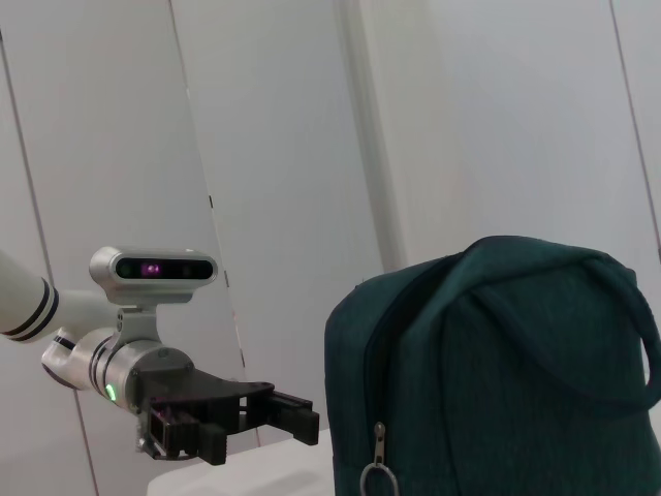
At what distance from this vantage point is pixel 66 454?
140.6cm

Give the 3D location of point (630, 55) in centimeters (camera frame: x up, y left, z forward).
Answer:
(20.0, -30.1, 64.8)

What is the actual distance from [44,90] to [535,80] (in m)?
1.065

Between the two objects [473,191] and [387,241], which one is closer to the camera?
[473,191]

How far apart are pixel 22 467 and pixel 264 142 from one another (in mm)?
898

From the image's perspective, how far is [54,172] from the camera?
1389mm

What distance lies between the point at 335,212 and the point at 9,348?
2.537 feet

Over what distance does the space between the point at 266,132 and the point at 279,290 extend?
0.367 meters

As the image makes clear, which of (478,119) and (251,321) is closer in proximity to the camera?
(478,119)

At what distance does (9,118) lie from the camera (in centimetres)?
136.9

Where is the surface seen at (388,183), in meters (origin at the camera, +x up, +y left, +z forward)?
(0.147, -0.114, 1.382)

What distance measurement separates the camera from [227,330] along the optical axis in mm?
1491

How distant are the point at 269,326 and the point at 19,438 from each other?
592 mm

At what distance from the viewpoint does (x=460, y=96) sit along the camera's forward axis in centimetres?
100.6

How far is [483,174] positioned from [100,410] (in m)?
1.001

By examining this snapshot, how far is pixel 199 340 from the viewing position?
1.477 m

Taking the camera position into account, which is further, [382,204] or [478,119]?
[382,204]

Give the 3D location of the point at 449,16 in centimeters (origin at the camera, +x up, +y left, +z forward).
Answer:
(36.5, -17.5, 98.4)

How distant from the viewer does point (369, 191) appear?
1.457 meters

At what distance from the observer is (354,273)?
4.761 ft

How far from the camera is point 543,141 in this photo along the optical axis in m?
0.832
